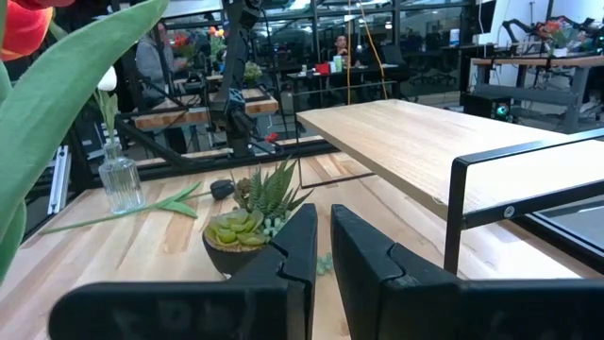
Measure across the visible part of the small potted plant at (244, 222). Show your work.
Real span: about 14.5 cm
Edge pixels: (211, 259), (295, 166)
Span in the image = sqrt((295 - 211)^2 + (259 - 166)^2) = 125 px
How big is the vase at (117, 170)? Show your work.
Real span: about 12.8 cm
Edge pixels: (109, 143), (130, 210)
Span in the image = sqrt((130 - 109)^2 + (210 - 143)^2) = 70 px
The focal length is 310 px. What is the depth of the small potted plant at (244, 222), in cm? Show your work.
Depth = focal length * real span / span in the image = 310 * 14.5 / 125 = 36.0 cm
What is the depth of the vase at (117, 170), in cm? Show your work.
Depth = focal length * real span / span in the image = 310 * 12.8 / 70 = 56.7 cm
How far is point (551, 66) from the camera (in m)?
2.60
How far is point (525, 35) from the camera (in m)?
3.17
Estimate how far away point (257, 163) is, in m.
0.75
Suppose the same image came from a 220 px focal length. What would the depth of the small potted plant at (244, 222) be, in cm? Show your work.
Depth = focal length * real span / span in the image = 220 * 14.5 / 125 = 25.5 cm
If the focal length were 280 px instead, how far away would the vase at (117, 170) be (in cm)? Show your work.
Depth = focal length * real span / span in the image = 280 * 12.8 / 70 = 51.2 cm
